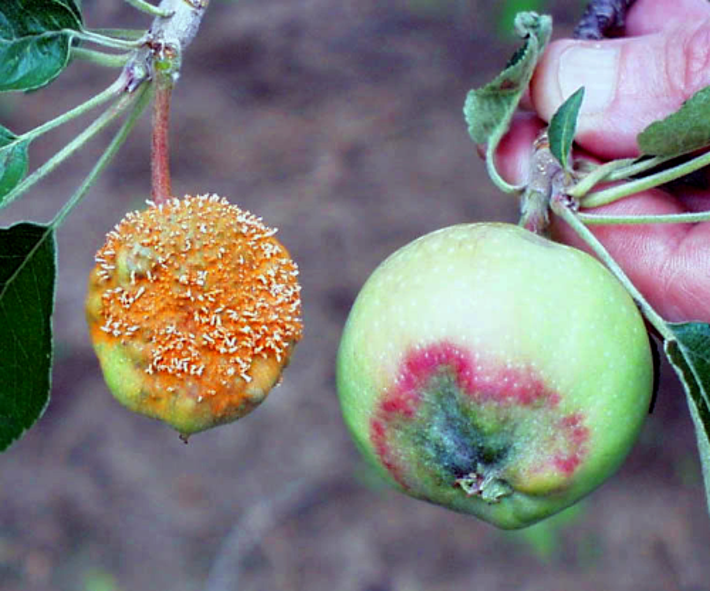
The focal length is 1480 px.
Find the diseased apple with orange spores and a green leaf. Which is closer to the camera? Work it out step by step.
Diseased apple with orange spores: at (192, 311), depth ≈ 24.3 cm
Green leaf: at (506, 90), depth ≈ 27.8 cm
Compare the depths: 24.3 < 27.8
Closer to the camera: diseased apple with orange spores
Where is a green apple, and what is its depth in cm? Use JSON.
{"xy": [496, 371], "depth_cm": 23.9}
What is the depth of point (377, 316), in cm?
25.0
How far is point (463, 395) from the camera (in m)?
0.24
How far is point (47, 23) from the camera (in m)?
0.25
